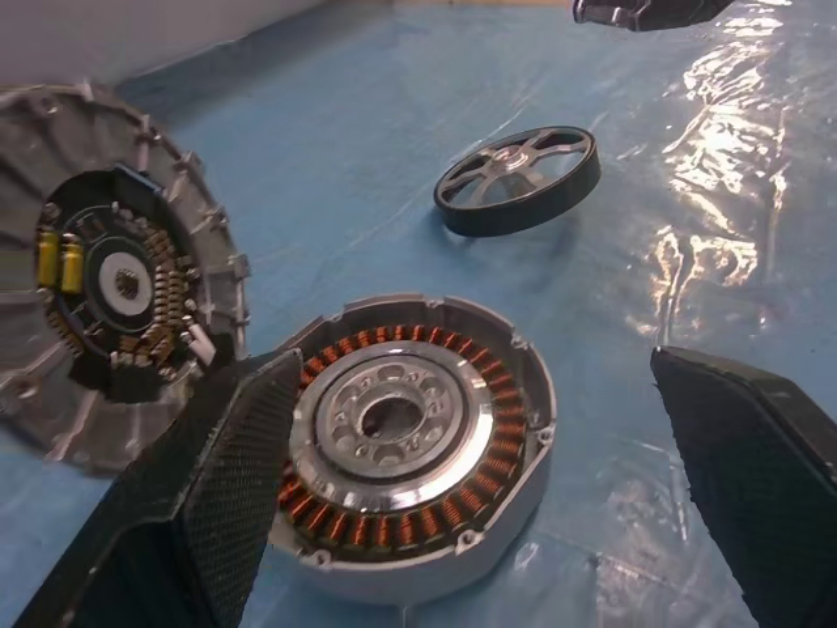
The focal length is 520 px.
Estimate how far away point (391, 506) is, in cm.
13.0
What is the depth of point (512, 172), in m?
0.247
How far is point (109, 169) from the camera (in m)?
0.125
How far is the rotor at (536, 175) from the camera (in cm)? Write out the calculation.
True span: about 7.9 cm
Opposite edges: (438, 208), (598, 155)
Span in the image = sqrt((598 - 438)^2 + (208 - 155)^2) = 169 px
Distance from the camera = focal length * true span / span in the image = 520 * 7.9 / 169 = 24.3 cm
